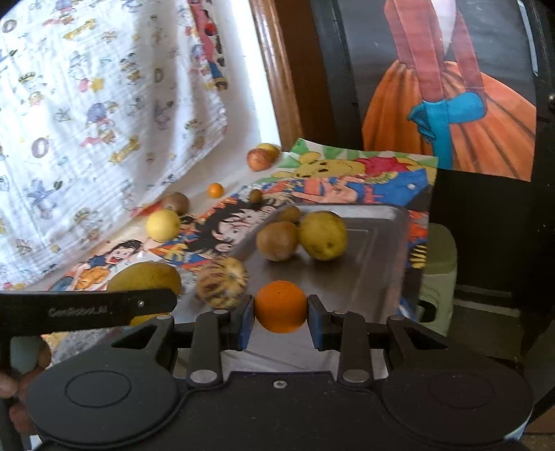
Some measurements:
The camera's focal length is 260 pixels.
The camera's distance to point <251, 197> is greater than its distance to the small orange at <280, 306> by 33cm.
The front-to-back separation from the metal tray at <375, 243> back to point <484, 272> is 46cm.
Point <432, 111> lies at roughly 60cm from the camera.
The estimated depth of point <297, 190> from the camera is 45cm.
